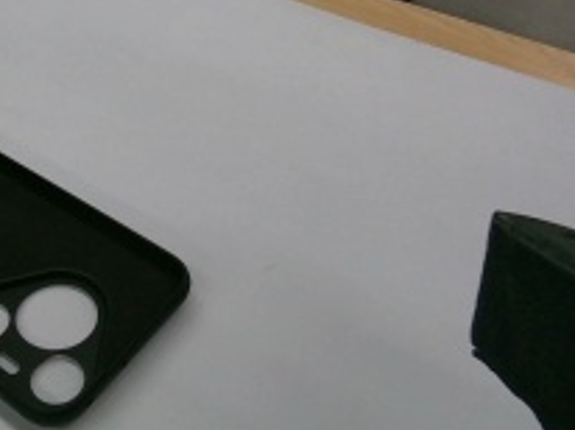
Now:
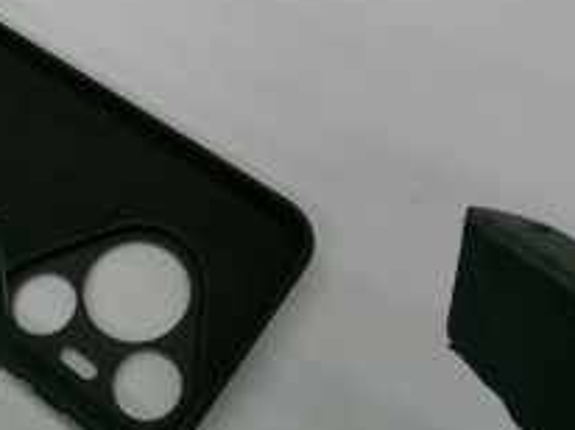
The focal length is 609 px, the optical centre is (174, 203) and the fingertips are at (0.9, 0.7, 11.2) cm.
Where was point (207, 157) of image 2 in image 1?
[118, 225]
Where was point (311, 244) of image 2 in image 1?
[187, 286]
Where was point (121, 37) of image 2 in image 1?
[63, 154]
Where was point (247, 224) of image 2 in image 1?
[142, 274]
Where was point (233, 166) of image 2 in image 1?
[135, 232]
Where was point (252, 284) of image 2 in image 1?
[143, 313]
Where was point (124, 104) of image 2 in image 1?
[59, 191]
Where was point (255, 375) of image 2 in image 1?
[140, 379]
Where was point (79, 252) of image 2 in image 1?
[16, 289]
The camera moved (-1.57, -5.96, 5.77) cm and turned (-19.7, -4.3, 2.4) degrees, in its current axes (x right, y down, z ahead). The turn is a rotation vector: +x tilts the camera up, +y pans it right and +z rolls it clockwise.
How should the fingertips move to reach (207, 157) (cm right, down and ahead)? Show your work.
Match in image 1: (118, 225)
Lens distortion: small
With the camera's turn undone = (118, 225) rotated by (19.7, 4.3, -2.4) degrees = (159, 11)
Disparity in y = 11 − 157 = -146 px
Pixels from centre = 11 − 203 = -192 px
Depth = (focal length × move down − pixels from centre × move ahead) / disparity = (609 × (-5.96) − (-192) × 5.77) / (-146) = (-3629.64 − (-1107.84)) / (-146) = -2521.8 / (-146) = 17.3 cm
Right of the camera = (x − centre x) × depth / focal length = (207 − 174) × 17.3 / 609 = 0.9 cm
Down from the camera = (y − centre y) × depth / focal length = (157 − 203) × 17.3 / 609 = -1.3 cm
Offset = (right, down, depth) − fingertips = (0.9, -1.3, 17.3) − (0.9, 0.7, 11.2) = (0.0, -2.0, 6.1) cm
Is that point where the fingertips would close? no
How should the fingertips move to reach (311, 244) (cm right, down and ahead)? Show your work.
Match in image 1: (187, 286)
Lens distortion: small
With the camera's turn undone = (187, 286) rotated by (19.7, 4.3, -2.4) degrees = (233, 72)
Disparity in y = 72 − 244 = -172 px
Pixels from centre = 72 − 203 = -131 px
Depth = (focal length × move down − pixels from centre × move ahead) / disparity = (609 × (-5.96) − (-131) × 5.77) / (-172) = (-3629.64 − (-755.87)) / (-172) = -2873.77 / (-172) = 16.7 cm
Right of the camera = (x − centre x) × depth / focal length = (311 − 174) × 16.7 / 609 = 3.8 cm
Down from the camera = (y − centre y) × depth / focal length = (244 − 203) × 16.7 / 609 = 1.1 cm
Offset = (right, down, depth) − fingertips = (3.8, 1.1, 16.7) − (0.9, 0.7, 11.2) = (2.9, 0.4, 5.5) cm
Is that point where the fingertips would close? no
